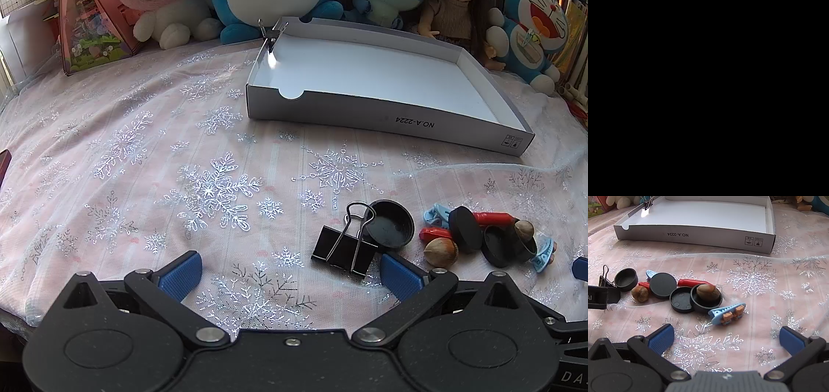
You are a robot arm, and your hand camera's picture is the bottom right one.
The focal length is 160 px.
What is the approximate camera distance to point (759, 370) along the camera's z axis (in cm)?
12.4

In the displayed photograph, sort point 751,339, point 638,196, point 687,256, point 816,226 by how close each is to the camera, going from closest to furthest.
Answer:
point 751,339 → point 687,256 → point 816,226 → point 638,196

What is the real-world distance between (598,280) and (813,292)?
30.5 centimetres

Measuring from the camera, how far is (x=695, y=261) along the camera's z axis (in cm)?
22.9

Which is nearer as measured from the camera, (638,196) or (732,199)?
(732,199)

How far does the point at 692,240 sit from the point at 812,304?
0.644 feet

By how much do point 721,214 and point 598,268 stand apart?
0.274 metres

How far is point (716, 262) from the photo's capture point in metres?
0.219

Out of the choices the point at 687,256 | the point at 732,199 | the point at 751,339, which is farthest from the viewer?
the point at 732,199

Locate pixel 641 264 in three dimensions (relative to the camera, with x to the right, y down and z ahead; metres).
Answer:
(-0.102, -0.042, 0.232)

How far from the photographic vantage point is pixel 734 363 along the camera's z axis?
0.131m

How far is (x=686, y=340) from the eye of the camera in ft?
0.492

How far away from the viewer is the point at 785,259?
8.06 inches

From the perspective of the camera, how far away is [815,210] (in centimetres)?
37.7

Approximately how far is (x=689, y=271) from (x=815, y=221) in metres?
0.339

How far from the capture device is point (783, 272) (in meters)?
0.201

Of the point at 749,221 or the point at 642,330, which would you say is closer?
the point at 642,330

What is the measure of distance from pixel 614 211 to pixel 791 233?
0.553 meters

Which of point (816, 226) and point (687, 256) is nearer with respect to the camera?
point (687, 256)

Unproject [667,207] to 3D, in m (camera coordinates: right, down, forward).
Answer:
(-0.112, -0.226, 0.385)

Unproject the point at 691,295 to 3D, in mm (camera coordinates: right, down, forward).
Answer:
(-17, 2, 167)

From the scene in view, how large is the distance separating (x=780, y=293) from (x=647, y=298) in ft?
0.509

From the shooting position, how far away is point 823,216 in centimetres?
35.2
